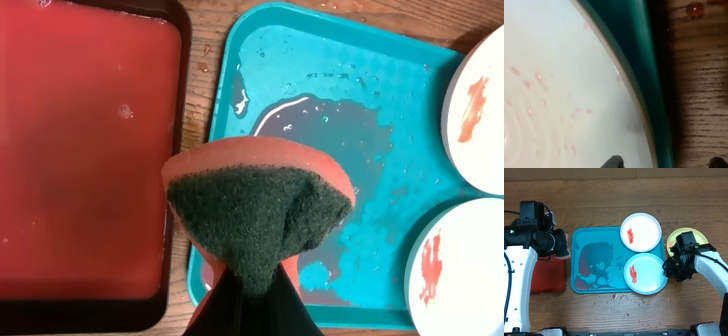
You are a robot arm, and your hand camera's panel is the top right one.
1. How far is point x=623, y=152 to the turquoise tray @ x=628, y=16? Report lengths in cm.
5.3 centimeters.
2. How far is point x=549, y=45 to point x=550, y=16? Report lengths in cm.
1.1 centimeters.
3. So how far away from us is the turquoise tray @ x=628, y=16 in this picture? Report lengths in cm.
9.6 centimeters.
4. What is the distance between point x=558, y=88 and point x=564, y=136, measured point to point? Report lengths in cm.
2.1 centimeters.
5. How far away does point x=623, y=152 sit from the point where this was shot? Report lengths in cm.
11.4 centimeters.
6. What's the camera's distance to point x=703, y=24? Report lengths in cm.
9.5 centimeters.
